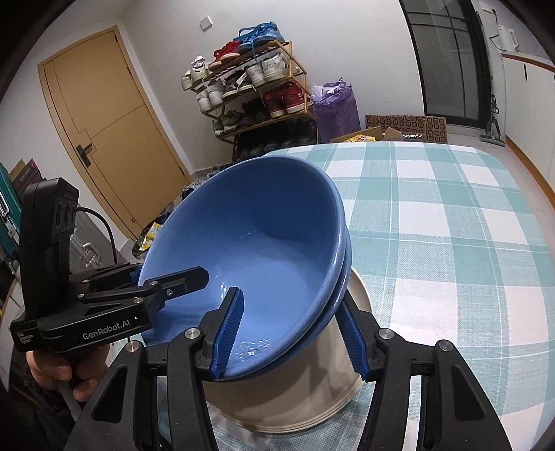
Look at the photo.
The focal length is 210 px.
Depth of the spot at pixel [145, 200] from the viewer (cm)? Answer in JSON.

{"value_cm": 163.8}

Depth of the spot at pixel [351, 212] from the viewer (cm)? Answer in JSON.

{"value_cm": 32.1}

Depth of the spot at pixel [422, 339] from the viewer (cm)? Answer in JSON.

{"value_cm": 16.1}

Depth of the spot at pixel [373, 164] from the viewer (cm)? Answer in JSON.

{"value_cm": 40.6}

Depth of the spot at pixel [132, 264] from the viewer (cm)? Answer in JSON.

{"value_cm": 16.8}

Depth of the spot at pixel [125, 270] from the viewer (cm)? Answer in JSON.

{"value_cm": 15.7}

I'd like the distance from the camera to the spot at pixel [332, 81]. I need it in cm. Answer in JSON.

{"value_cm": 95.0}

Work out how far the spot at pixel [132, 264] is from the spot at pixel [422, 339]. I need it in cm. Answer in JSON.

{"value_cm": 29.4}

